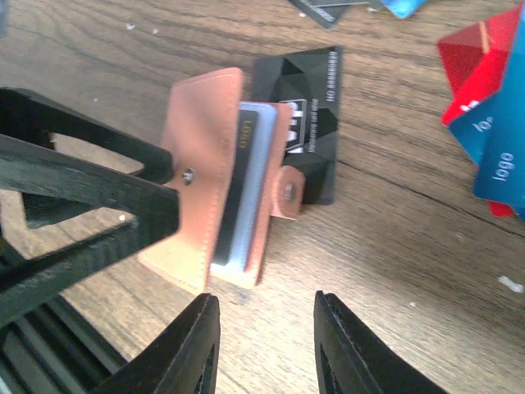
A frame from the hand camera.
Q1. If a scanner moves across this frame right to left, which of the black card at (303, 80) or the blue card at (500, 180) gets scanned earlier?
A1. The blue card.

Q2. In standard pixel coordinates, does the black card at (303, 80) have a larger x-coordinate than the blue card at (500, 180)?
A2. No.

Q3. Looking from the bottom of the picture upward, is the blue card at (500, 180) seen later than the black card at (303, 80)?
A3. No.

